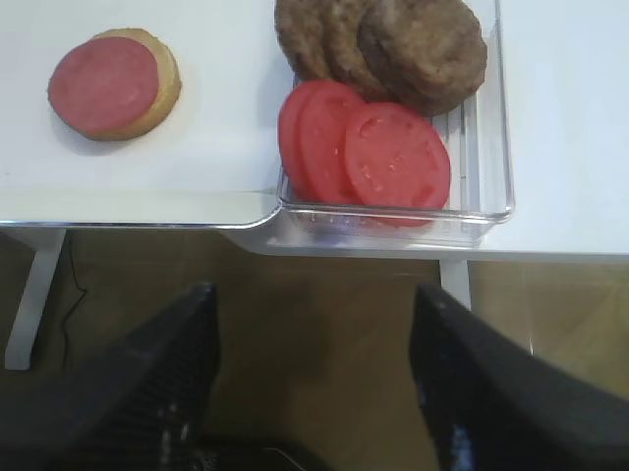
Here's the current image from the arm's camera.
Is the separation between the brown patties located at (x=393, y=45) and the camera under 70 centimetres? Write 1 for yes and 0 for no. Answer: 1
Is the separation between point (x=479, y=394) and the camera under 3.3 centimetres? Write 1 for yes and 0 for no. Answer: 0
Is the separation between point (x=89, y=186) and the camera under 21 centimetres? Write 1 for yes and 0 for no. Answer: 0
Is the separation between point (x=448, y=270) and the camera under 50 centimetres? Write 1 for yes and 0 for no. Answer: 0
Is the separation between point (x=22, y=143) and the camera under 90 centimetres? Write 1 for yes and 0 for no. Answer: 1
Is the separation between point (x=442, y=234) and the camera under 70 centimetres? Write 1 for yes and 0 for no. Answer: 1
